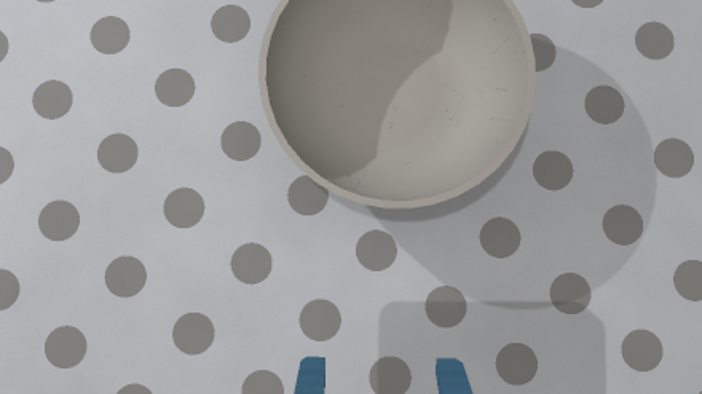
In camera coordinates, the bowl at (396, 74) has a depth of twenty-nine centimetres.
The camera depth at the spot at (560, 187) is twenty-eight centimetres.
The distance from the bowl at (396, 74) to the spot at (672, 222) is fourteen centimetres.
The range from the camera to the spot at (535, 305) is twenty-eight centimetres.
A straight line from the spot at (147, 233) to the spot at (398, 3) would be fifteen centimetres long.
